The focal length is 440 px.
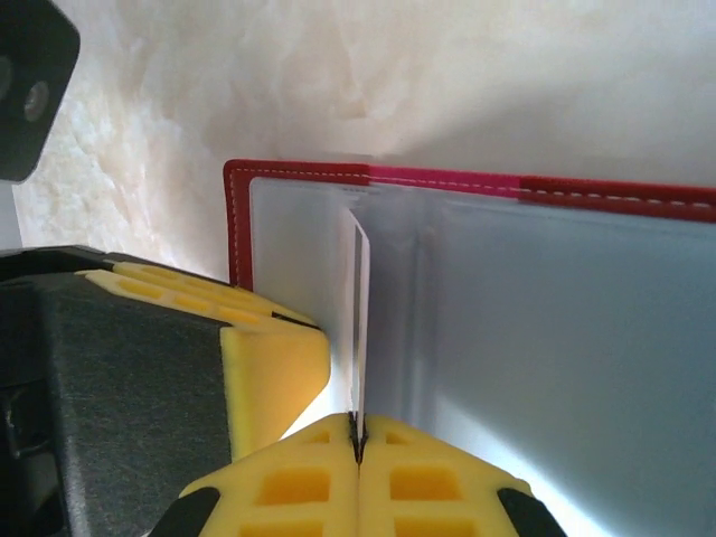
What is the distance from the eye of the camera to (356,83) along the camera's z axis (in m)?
0.114

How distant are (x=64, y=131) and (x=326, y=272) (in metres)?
0.270

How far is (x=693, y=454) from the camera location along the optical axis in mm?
75

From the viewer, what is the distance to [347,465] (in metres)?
0.069

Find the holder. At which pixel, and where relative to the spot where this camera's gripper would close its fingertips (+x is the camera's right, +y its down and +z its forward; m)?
(559,336), offset (0.039, -0.023, -0.007)

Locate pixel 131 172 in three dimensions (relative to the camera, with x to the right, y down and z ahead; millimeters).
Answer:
(-118, -52, 227)

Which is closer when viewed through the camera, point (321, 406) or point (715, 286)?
point (715, 286)

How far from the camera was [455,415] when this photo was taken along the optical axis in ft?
0.356

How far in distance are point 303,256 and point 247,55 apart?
70 mm

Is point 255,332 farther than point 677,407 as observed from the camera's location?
Yes

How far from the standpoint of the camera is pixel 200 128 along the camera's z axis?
0.563 ft

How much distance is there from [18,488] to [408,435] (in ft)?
0.278

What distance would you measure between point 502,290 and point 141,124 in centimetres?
19.2

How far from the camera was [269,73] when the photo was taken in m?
0.137

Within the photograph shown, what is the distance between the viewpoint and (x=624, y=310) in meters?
0.078

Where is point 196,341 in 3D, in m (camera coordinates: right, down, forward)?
(-0.034, 0.014, 0.092)

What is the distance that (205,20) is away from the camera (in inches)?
6.12
